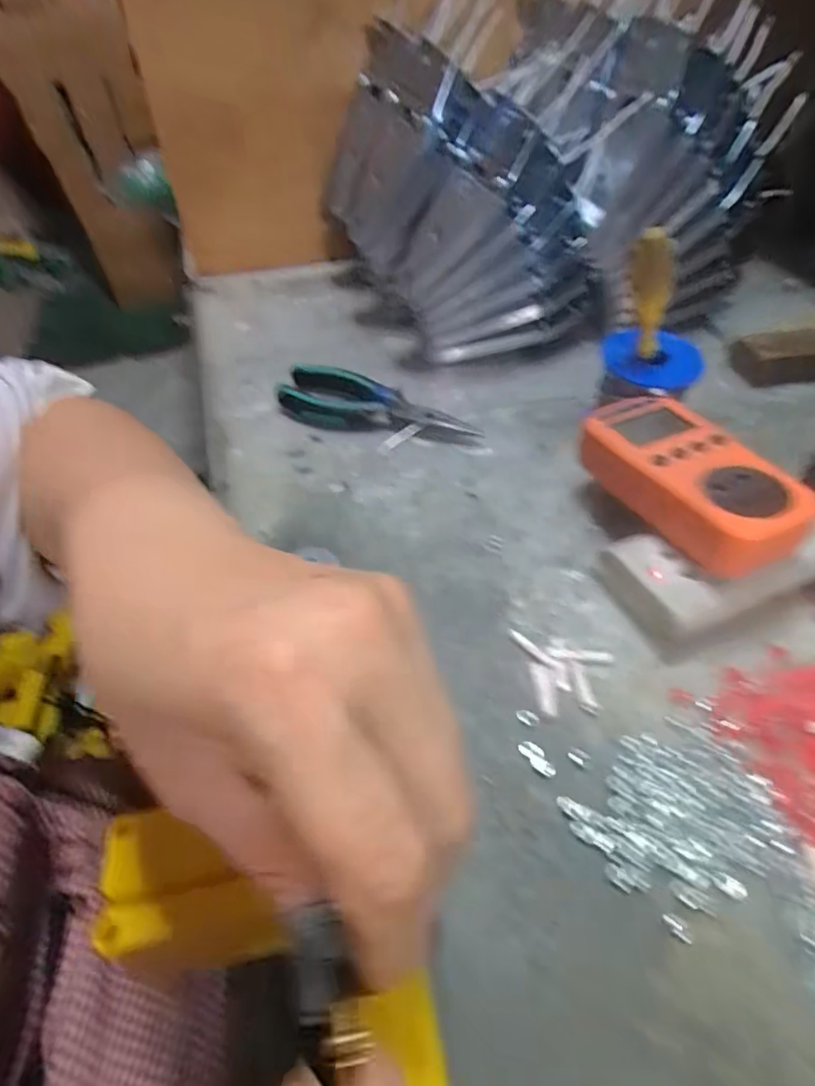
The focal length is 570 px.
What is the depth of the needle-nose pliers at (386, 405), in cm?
42.7
